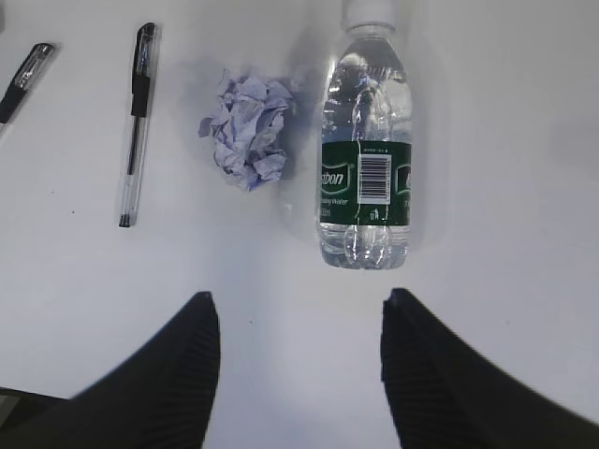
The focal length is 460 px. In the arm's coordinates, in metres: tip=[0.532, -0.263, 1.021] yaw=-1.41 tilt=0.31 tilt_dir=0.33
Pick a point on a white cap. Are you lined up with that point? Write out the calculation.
White cap: at (375, 16)
Where the gripper would land: (307, 202)
Error right in the picture ~ 0.045 m
Error up in the picture ~ 0.125 m
Picture right, in the arm's axes = (cos(yaw), sin(yaw)) = (cos(-1.41), sin(-1.41)) = (0.160, -0.987)
Picture up, in the arm's axes = (-sin(yaw), cos(yaw)) = (0.987, 0.160)
Move = error right * picture right + error up * picture up = 0.045 * (0.160, -0.987) + 0.125 * (0.987, 0.160) = (0.131, -0.024) m
New position = tip + move = (0.532, -0.263) + (0.131, -0.024) = (0.663, -0.287) m
Distance to move = sqrt(0.131**2 + (-0.024)**2) = 0.133 m
Lined up (within 0.02 m)? 0.133 >= 0.02, so no
